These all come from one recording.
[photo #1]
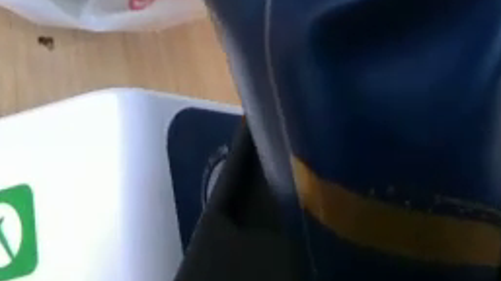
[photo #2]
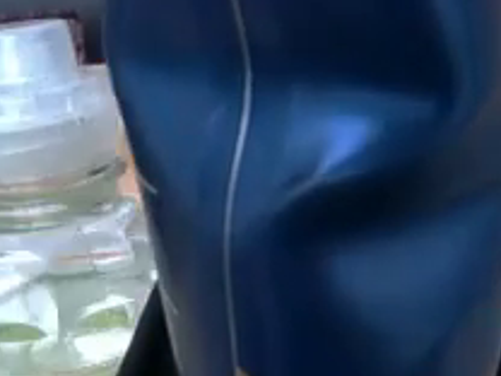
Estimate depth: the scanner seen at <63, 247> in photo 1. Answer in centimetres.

14.7cm

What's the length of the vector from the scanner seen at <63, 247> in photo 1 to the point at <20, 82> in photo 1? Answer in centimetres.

7.8cm

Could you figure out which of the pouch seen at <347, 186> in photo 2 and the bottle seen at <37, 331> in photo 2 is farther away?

The bottle

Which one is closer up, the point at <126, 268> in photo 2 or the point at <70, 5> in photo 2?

The point at <126, 268> in photo 2

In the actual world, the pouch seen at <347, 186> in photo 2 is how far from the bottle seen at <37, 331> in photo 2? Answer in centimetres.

14.4cm

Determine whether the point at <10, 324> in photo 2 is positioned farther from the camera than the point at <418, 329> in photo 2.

Yes

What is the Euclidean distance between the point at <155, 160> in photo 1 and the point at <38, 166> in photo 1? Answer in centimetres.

2.6cm

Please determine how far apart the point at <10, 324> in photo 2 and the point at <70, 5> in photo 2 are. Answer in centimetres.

197.7cm

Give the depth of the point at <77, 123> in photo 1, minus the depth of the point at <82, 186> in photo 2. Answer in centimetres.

-3.8cm

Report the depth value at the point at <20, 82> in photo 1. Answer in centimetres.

20.7cm

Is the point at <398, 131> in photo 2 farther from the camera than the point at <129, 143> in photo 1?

No

